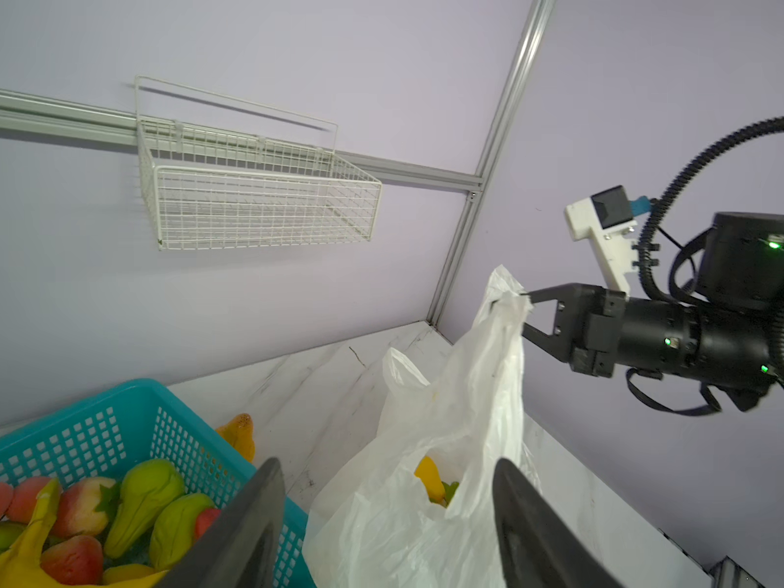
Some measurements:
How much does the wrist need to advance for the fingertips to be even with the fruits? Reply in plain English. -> Along where the gripper points, the separation between its tips and the fruits is 7.2 in.
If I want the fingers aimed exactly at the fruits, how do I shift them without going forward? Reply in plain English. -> The in-plane displacement between the gripper axis and the fruits amounts to 11.0 in left and 10.6 in down.
